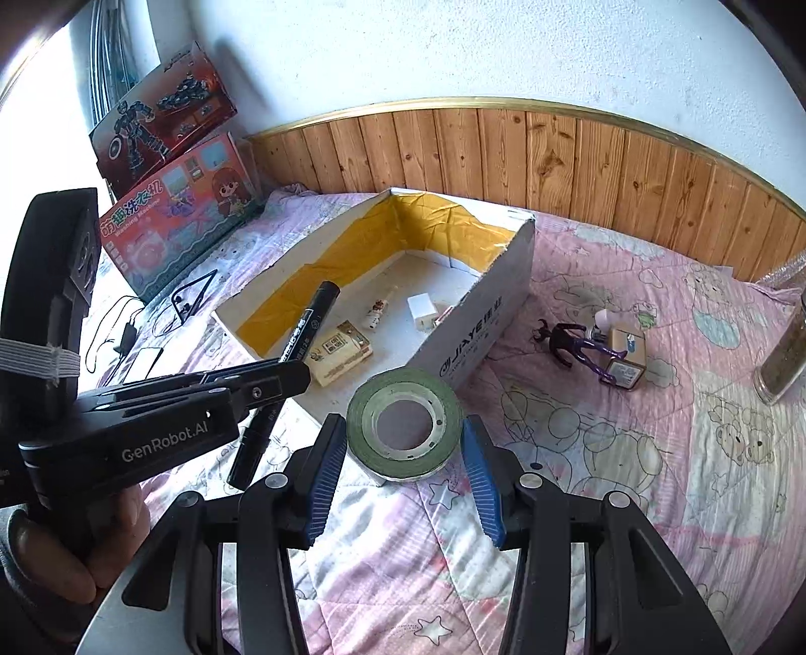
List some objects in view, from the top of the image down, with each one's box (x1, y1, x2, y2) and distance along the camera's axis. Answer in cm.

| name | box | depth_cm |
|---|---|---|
| pink washing machine box | [100, 134, 258, 303] | 61.8 |
| white cardboard box | [215, 188, 535, 423] | 40.6 |
| white small block | [408, 293, 438, 332] | 36.9 |
| purple toy figure | [533, 319, 628, 384] | 31.7 |
| small brown box | [606, 328, 646, 389] | 25.9 |

